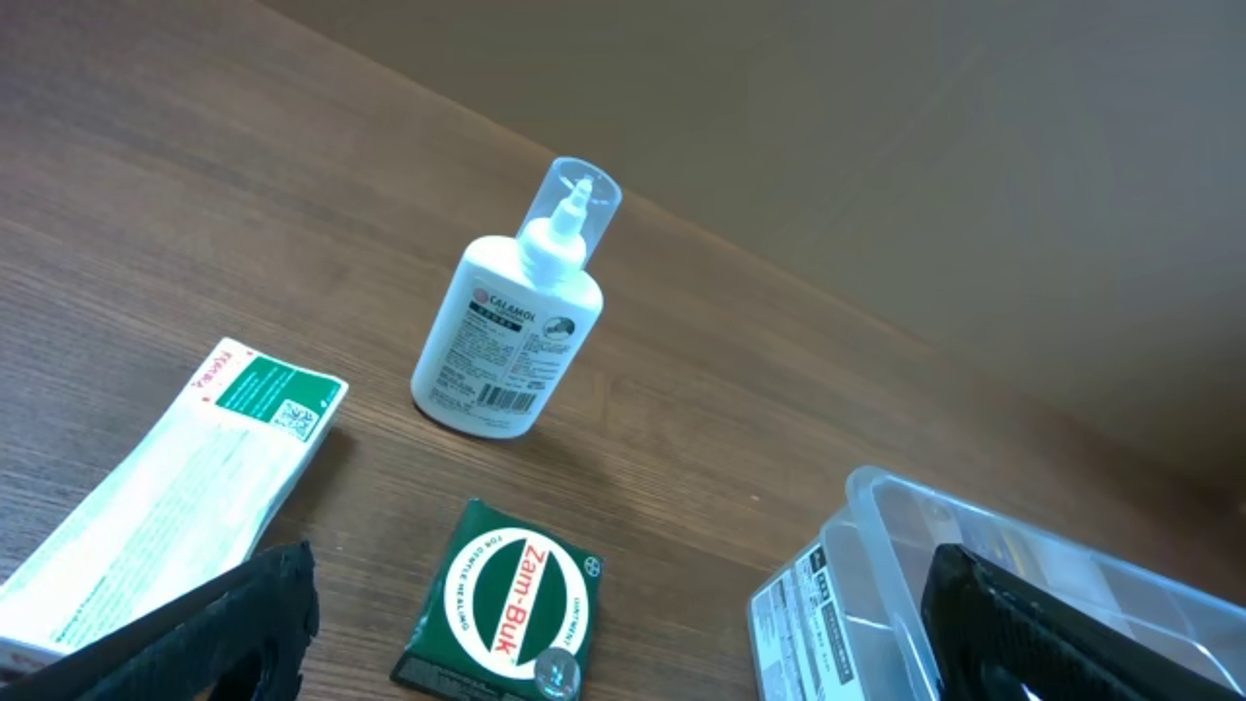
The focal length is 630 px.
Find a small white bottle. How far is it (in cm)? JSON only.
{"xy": [520, 308], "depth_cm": 25.9}
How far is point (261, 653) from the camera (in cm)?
8.2
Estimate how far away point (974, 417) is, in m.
0.64
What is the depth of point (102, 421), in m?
0.23
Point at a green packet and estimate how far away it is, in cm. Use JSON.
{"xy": [513, 592], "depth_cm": 23.2}
